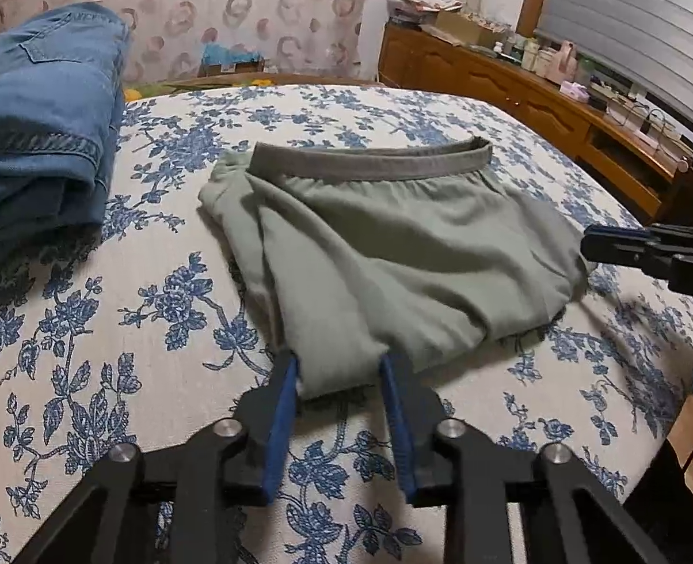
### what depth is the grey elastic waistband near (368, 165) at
17.2 centimeters

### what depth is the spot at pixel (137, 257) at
15.5 centimeters

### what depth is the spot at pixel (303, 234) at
15.5 centimeters

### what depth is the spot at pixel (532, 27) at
147.8 centimeters

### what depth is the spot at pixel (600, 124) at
101.1 centimeters

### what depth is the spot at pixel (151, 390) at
11.4 centimeters

